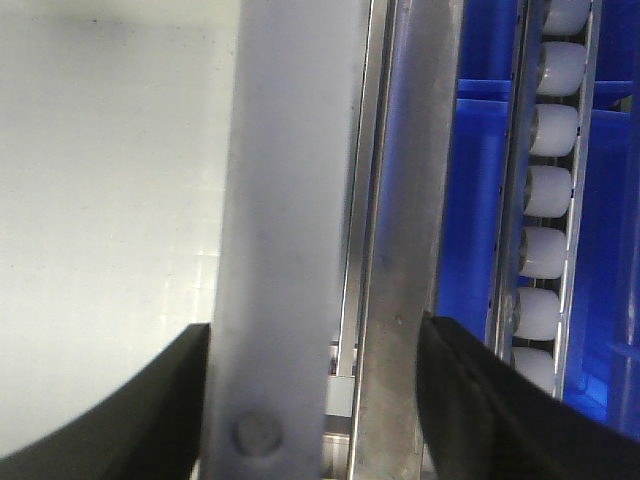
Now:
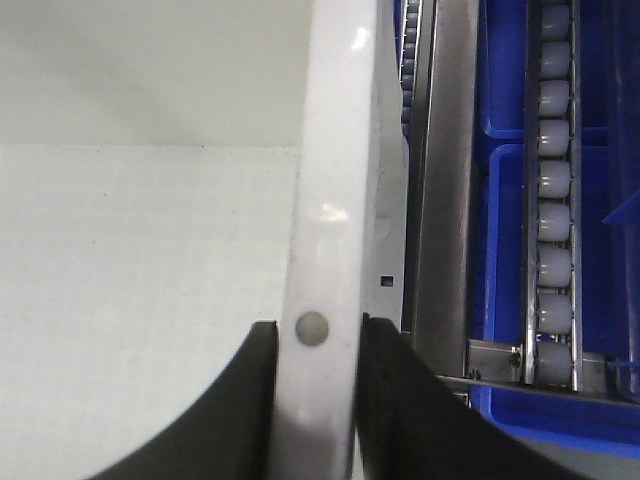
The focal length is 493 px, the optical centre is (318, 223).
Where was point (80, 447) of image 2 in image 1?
[19, 408]
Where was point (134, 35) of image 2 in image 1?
out of view
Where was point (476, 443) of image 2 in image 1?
on the gripper
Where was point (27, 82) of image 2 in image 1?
out of view
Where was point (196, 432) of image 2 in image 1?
on the gripper
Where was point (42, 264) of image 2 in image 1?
out of view
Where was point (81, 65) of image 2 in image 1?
out of view
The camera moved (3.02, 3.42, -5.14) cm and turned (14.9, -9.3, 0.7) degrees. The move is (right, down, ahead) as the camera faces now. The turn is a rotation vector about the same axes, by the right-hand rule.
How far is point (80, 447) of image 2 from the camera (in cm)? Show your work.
Match in image 1: (19, 408)
Lens distortion: small
With the camera's turn undone = (19, 408) rotated by (-14.9, 9.3, -0.7) degrees = (90, 553)
Shift in y = 553 - 447 = 106 px
Pixels from centre = 553 - 223 = 330 px
Depth = (focal length * move down - pixels from centre * move ahead) / shift = (493 * 3.42 - 330 * (-5.14)) / 106 = (1686.06 - (-1696.2)) / 106 = 3382.26 / 106 = 31.9 cm
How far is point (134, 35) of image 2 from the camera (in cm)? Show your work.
Match in image 1: out of view, so can't triangulate
Estimated depth ≈ 23.2 cm
